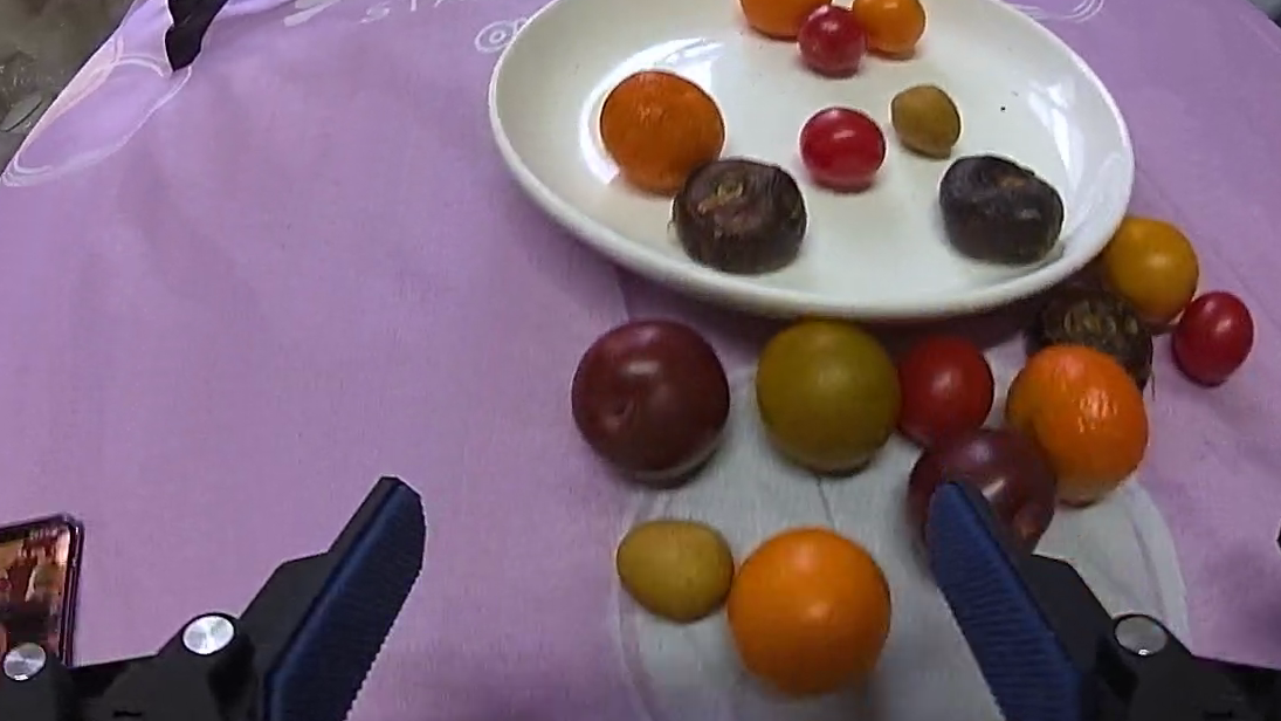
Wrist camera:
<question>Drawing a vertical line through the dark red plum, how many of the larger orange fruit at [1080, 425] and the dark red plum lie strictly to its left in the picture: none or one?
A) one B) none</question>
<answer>B) none</answer>
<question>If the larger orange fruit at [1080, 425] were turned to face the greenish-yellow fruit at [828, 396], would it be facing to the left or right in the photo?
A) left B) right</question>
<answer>A) left</answer>
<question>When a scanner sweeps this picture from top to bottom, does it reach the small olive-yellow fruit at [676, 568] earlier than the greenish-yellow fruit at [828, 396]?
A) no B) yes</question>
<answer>A) no</answer>
